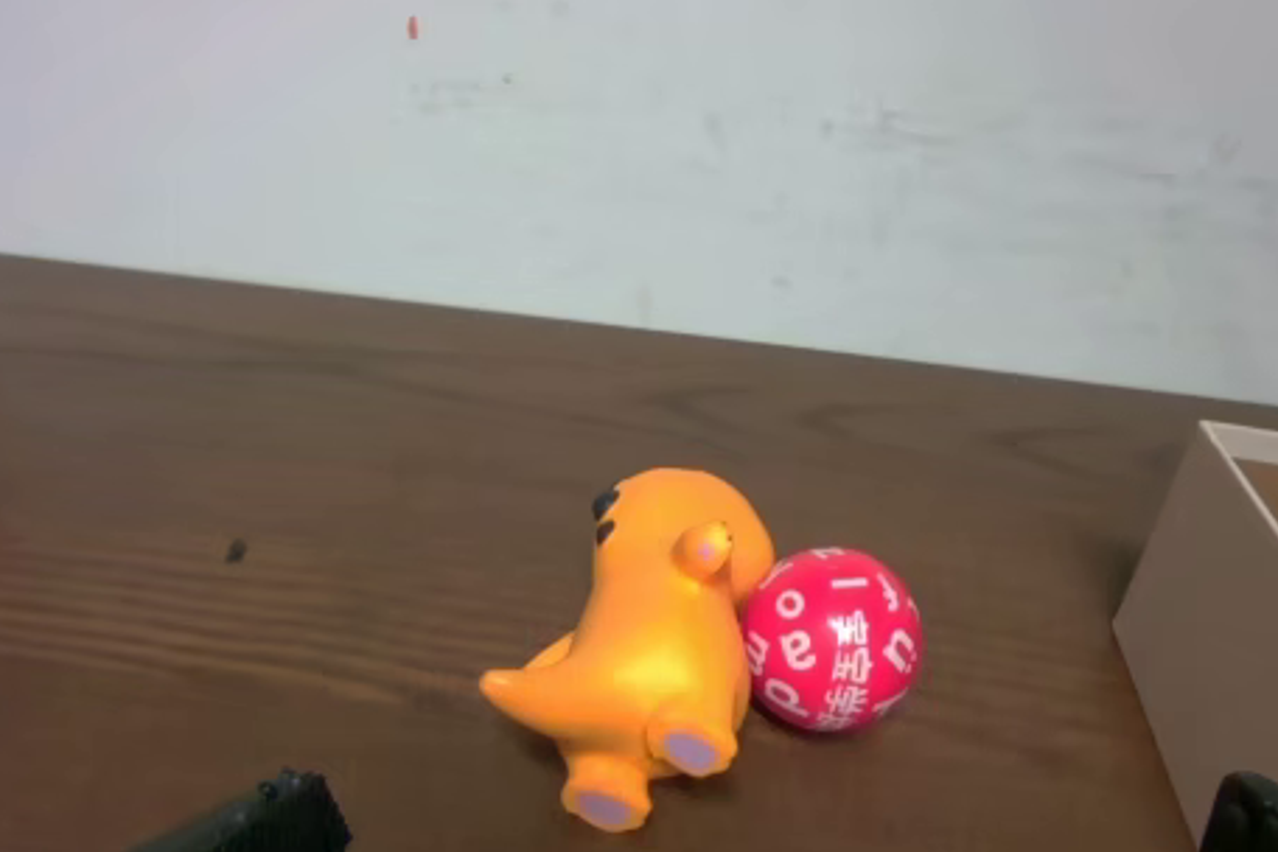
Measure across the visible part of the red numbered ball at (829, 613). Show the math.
True size ≈ 5.9 cm
Edges: (817, 549), (850, 725)
Apparent size = sqrt((850 - 817)^2 + (725 - 549)^2) = 179 px
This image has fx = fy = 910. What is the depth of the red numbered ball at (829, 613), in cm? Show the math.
Depth = focal length * true size / apparent size = 910 * 5.9 / 179 = 30.0 cm
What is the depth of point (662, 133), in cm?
54.1
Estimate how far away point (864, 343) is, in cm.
61.3
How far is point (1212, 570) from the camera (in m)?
0.32
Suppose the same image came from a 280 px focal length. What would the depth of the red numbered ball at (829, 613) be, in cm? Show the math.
Depth = focal length * true size / apparent size = 280 * 5.9 / 179 = 9.2 cm
